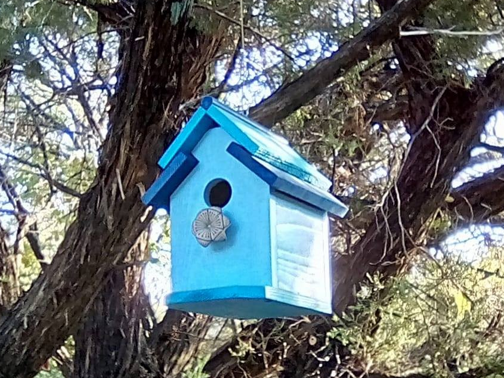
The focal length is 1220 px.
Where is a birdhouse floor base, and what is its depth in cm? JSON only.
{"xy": [246, 303], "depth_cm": 149.9}
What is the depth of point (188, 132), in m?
1.563
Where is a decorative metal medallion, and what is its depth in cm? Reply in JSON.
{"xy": [210, 226], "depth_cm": 150.5}
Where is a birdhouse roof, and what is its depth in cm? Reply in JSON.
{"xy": [250, 154], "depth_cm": 150.4}
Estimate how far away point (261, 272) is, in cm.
147.1
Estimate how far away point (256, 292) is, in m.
1.449
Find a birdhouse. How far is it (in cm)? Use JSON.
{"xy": [244, 220], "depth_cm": 150.5}
